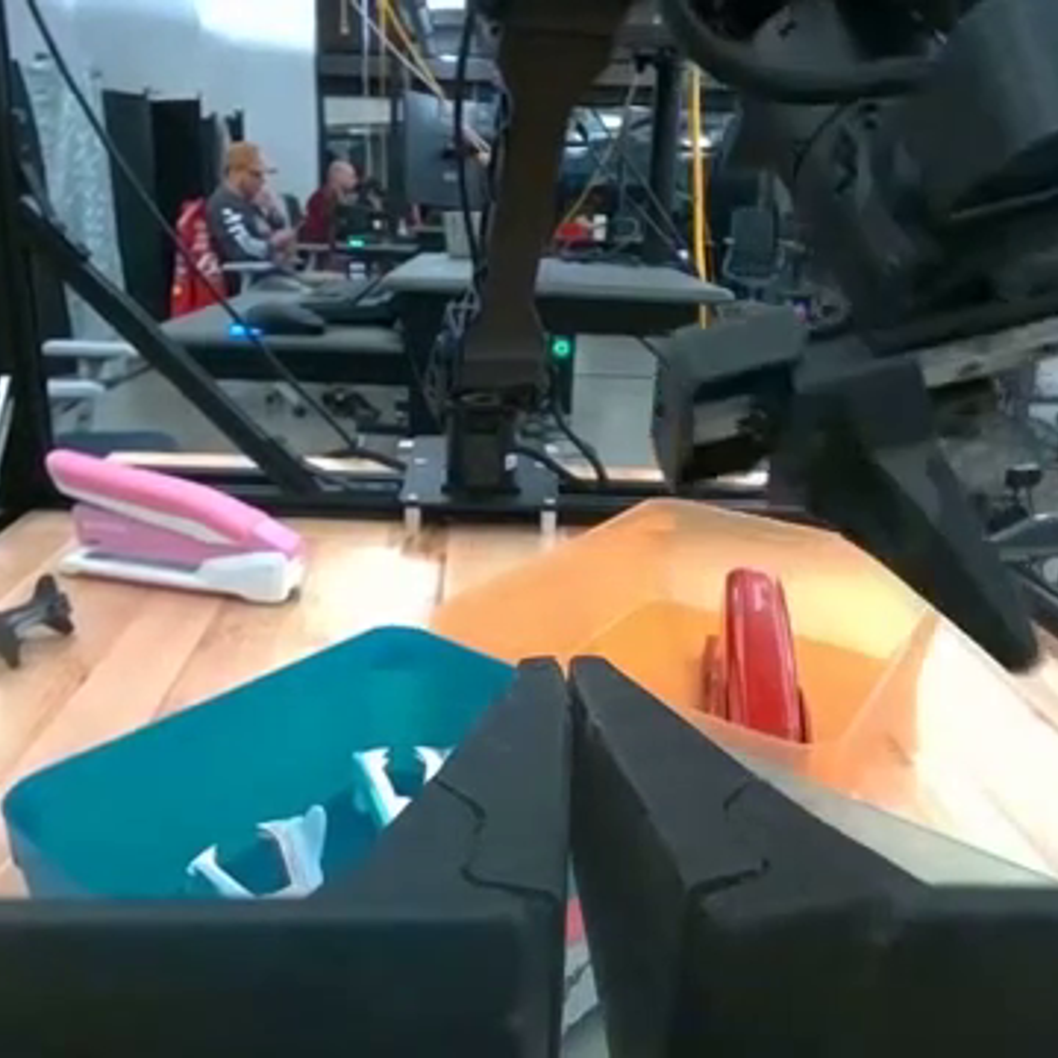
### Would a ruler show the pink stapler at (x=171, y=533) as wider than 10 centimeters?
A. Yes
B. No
B

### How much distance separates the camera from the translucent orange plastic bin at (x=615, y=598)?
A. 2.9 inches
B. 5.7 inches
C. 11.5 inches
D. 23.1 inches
D

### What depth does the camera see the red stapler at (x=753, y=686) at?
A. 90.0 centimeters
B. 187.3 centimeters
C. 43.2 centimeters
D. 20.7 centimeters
C

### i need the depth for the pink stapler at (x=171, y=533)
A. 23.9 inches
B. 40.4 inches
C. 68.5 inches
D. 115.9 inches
A

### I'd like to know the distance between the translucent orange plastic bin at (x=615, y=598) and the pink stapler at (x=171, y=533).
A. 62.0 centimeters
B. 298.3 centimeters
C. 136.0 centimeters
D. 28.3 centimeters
D

